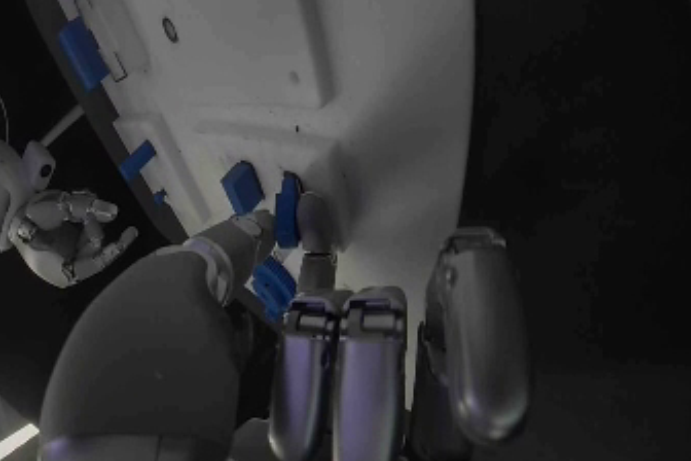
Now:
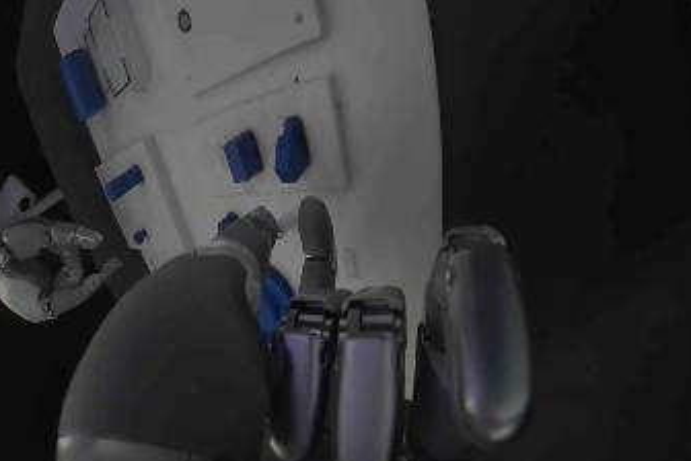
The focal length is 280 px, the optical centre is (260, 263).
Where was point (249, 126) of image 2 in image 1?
[249, 159]
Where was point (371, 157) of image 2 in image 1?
[376, 233]
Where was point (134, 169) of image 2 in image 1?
[147, 145]
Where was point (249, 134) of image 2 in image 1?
[250, 167]
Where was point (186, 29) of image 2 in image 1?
[173, 39]
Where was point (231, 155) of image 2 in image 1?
[229, 192]
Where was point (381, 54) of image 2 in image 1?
[399, 143]
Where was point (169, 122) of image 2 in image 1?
[175, 111]
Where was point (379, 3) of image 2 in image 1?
[405, 81]
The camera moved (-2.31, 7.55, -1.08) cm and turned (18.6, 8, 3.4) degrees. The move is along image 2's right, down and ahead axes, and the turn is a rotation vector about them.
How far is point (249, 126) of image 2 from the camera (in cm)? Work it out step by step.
Same point in image 1: (249, 159)
Lens distortion: too large to triangulate
Depth by eye ≈ 17.2 cm
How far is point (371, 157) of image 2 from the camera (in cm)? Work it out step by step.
Same point in image 1: (376, 233)
Lens distortion: too large to triangulate
Depth by eye ≈ 14.4 cm
